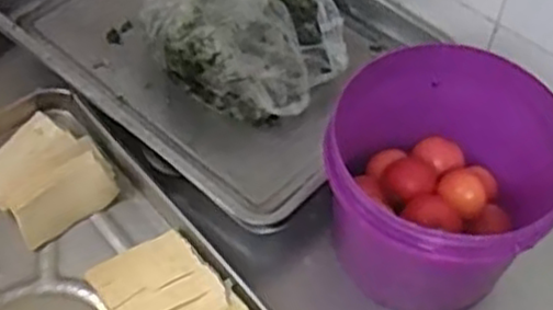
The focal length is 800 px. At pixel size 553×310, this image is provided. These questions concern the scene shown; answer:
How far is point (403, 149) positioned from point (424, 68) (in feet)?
0.400

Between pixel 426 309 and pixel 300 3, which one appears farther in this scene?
pixel 300 3

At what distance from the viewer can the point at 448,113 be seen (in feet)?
2.860

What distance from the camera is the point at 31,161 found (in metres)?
0.903

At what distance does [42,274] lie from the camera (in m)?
0.871

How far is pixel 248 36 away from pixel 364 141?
18.3 centimetres

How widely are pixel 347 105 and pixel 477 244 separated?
0.656 ft

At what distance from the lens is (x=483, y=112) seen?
34.63 inches

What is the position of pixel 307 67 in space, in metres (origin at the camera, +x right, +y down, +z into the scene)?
(0.037, -0.104, 0.941)

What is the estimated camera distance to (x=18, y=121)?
0.947 meters

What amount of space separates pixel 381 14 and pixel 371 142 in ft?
0.747

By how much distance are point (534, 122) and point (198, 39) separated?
1.283ft

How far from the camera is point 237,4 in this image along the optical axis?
0.930 meters

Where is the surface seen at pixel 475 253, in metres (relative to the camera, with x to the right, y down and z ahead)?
(0.175, 0.087, 0.702)

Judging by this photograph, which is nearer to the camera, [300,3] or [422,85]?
[422,85]

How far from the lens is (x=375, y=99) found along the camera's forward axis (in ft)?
2.707

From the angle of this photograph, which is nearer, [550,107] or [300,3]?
[550,107]

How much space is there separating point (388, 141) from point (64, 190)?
0.363 metres

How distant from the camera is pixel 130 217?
2.979ft

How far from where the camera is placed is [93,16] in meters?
1.055

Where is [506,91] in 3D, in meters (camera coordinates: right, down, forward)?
(0.247, -0.068, 0.859)
